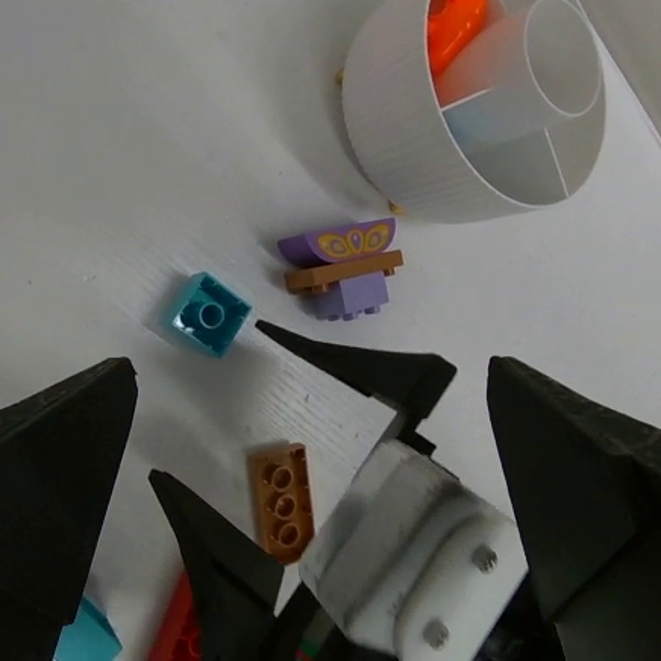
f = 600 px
Judging from the image, the purple lego at pixel <353, 296> is about four centimetres long.
A grasp on the small teal lego at pixel <206, 313> requires a jaw opening of about three centimetres.
A gripper closing on the purple lego at pixel <353, 296> needs an opening of about two centimetres.
The Euclidean distance from the small teal lego at pixel <206, 313> to the white divided dish at pixel <411, 156> measures fourteen centimetres.
